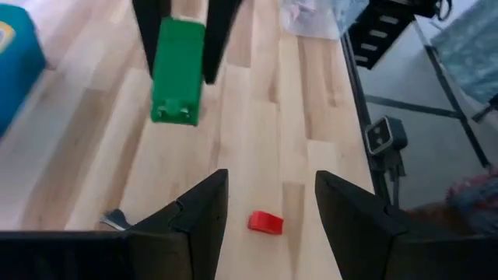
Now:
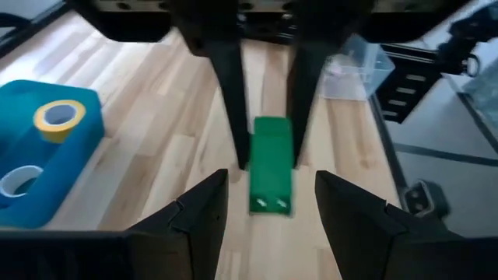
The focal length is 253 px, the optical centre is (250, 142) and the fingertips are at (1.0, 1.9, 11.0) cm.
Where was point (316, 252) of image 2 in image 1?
[282, 187]
